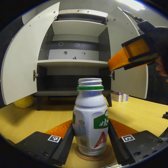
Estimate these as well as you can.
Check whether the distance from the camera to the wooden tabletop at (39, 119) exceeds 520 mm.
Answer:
nope
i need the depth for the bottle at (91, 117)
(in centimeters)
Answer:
8.5 cm
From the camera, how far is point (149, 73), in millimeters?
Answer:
786 mm
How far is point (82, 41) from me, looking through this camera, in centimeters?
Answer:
66.9 cm
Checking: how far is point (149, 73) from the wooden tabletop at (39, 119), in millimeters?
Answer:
1357 mm
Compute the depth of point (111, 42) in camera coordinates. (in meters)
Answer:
0.424 m
